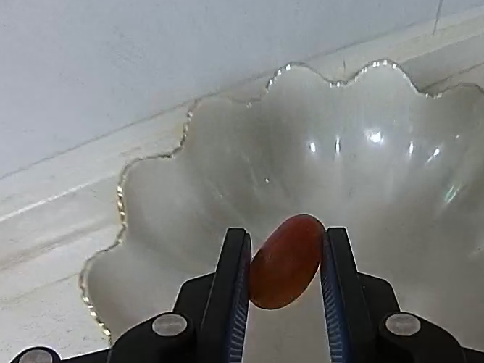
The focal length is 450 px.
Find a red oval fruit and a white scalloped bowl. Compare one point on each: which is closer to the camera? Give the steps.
Red oval fruit: pixel (283, 268), depth ≈ 10.4 cm
White scalloped bowl: pixel (428, 186), depth ≈ 28.6 cm
Comparison: 10.4 < 28.6
Answer: red oval fruit
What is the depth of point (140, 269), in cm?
21.9
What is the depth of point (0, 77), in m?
0.199
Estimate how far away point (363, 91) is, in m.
0.294
